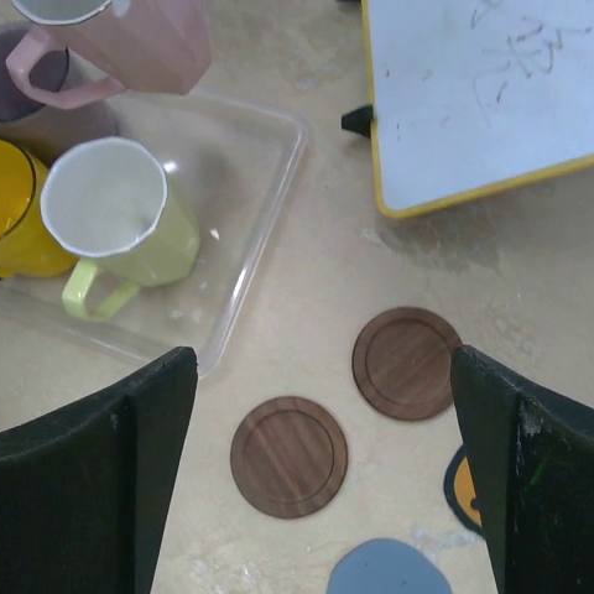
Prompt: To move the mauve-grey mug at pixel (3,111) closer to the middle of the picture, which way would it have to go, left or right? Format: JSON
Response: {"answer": "right"}

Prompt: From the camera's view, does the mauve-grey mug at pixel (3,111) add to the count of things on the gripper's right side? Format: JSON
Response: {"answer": "no"}

